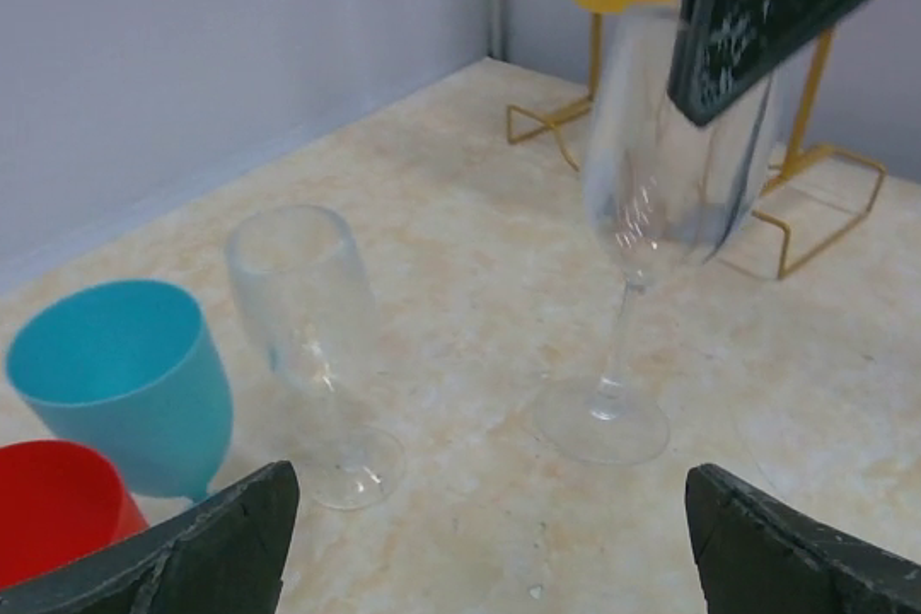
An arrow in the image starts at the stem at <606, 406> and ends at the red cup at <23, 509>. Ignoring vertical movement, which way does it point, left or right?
left
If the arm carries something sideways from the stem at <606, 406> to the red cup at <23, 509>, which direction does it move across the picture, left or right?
left
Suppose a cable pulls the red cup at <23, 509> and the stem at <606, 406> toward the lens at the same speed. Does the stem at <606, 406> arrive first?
no
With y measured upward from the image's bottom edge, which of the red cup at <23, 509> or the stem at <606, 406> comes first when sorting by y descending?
the stem
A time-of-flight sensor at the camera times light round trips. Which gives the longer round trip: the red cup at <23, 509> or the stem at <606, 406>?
the stem
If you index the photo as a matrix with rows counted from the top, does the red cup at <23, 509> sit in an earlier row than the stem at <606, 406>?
no
